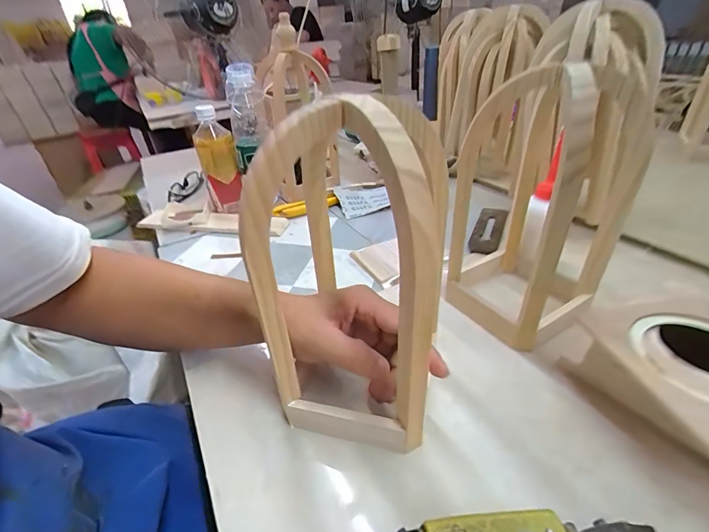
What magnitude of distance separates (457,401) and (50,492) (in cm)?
32.9

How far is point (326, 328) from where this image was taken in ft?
0.884

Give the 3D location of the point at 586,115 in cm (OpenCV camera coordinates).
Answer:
(16.2, -10.5, 24.5)

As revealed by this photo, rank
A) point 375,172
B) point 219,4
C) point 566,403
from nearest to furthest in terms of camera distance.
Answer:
point 566,403 < point 375,172 < point 219,4

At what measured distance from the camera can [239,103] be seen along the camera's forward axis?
612mm

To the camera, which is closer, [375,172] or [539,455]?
[539,455]

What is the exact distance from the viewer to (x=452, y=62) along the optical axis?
0.838 meters

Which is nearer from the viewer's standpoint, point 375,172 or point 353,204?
point 353,204

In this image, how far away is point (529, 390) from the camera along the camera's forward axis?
1.036 feet

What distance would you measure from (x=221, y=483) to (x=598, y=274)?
0.406 metres

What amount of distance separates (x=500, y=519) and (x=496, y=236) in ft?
1.413

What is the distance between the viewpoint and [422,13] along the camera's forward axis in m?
1.571

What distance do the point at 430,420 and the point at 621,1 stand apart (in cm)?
52.5

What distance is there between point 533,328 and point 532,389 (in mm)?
58

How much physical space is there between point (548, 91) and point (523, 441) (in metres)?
0.294

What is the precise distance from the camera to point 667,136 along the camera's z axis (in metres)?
0.802

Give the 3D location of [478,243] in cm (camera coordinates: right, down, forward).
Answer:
(19.1, -3.5, 54.1)

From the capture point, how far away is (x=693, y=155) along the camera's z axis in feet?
2.335

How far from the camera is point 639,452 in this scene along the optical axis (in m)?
0.268

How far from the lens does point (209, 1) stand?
1.080 metres

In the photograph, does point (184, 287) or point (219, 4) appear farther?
point (219, 4)

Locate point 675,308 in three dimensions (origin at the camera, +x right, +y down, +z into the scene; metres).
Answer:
(0.271, 0.036, 0.296)

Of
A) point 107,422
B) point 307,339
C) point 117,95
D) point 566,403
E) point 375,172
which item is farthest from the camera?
point 117,95
